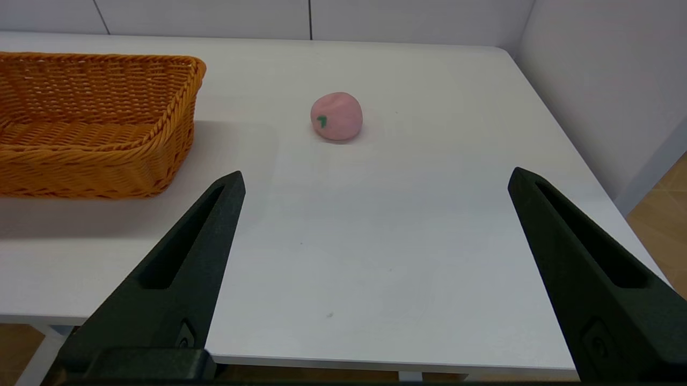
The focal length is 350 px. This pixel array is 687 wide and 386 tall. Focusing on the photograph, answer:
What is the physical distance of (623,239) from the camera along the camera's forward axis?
31.8cm

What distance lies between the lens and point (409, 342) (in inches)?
9.74

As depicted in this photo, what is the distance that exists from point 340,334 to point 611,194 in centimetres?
35.7

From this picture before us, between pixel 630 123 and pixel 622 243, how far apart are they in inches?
5.95

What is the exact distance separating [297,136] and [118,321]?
14.98 inches

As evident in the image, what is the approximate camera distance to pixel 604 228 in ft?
1.082

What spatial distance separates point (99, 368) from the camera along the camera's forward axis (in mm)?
58

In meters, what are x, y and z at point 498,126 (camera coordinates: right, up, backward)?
(0.204, 0.092, -0.458)

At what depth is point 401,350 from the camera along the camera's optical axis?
0.797 feet

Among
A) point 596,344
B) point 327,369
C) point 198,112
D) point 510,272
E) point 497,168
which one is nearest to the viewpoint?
point 596,344

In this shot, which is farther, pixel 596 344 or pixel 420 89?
pixel 420 89

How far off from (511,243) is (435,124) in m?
0.202

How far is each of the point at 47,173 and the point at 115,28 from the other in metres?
0.509

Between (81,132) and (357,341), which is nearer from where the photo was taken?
(357,341)

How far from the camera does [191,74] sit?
1.260 ft

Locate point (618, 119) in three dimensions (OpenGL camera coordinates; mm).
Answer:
(315, 87, -396)

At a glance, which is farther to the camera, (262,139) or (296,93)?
(296,93)

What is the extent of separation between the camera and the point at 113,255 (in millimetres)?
300

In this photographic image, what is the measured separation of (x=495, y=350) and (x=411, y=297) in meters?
0.068

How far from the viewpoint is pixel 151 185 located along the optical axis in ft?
1.125

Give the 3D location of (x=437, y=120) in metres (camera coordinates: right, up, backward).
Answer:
(0.125, 0.100, -0.465)

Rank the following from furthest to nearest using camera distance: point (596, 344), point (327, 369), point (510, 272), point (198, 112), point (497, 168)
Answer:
1. point (198, 112)
2. point (497, 168)
3. point (510, 272)
4. point (327, 369)
5. point (596, 344)

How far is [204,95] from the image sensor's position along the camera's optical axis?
512mm
